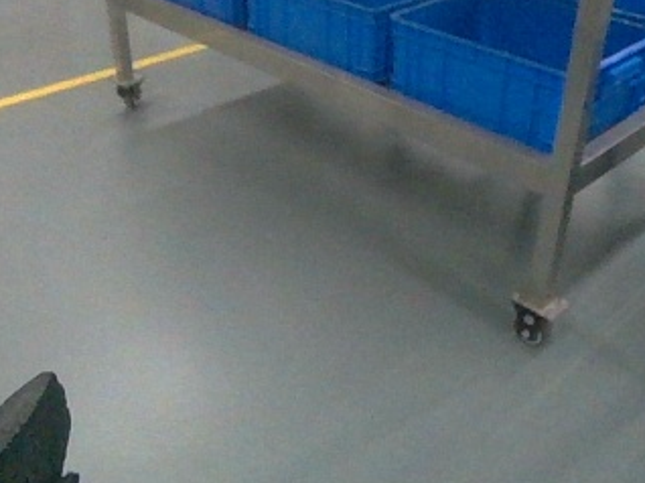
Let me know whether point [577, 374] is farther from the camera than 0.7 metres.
Yes
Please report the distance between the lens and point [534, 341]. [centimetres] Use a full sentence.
Looking through the camera, point [534, 341] is about 161.0 centimetres away.
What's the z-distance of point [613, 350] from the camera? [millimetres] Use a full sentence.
The z-distance from the camera to point [613, 350] is 1610 millimetres.
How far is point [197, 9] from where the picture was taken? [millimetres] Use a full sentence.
From where the picture was taken, point [197, 9] is about 2090 millimetres away.
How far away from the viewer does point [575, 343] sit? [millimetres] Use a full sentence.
The distance from the camera to point [575, 343] is 1621 millimetres.
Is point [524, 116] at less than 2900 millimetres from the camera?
Yes
